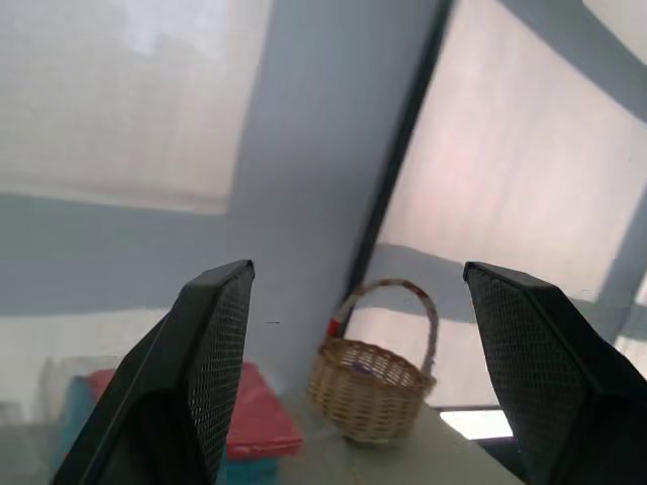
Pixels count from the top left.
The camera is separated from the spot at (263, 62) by 54.7 cm.
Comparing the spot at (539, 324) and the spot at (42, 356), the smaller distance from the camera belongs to the spot at (539, 324).
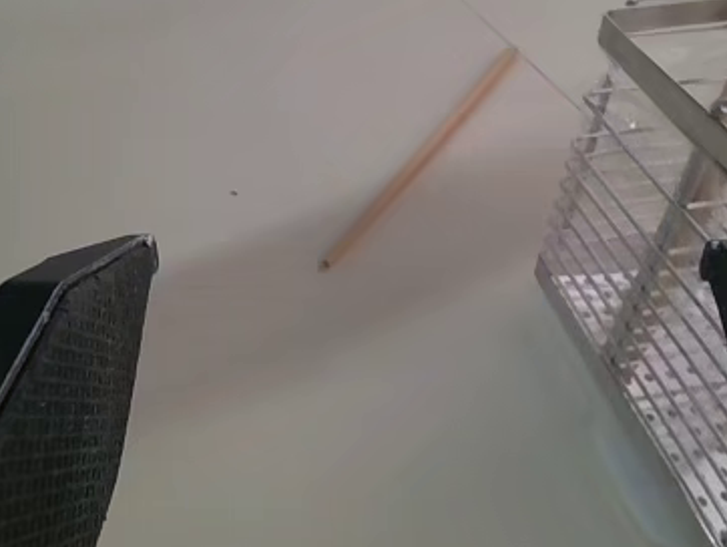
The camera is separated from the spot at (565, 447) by 31.0 cm.
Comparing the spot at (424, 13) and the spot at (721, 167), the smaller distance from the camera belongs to the spot at (721, 167).
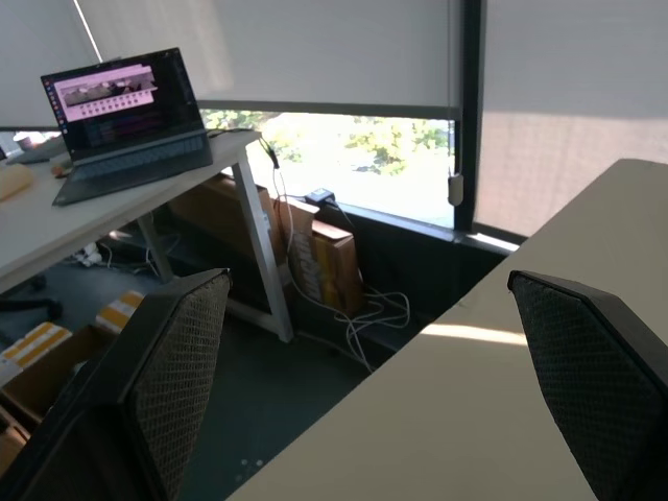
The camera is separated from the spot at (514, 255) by 44.3 cm.
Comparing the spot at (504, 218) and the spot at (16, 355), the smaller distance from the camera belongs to the spot at (504, 218).
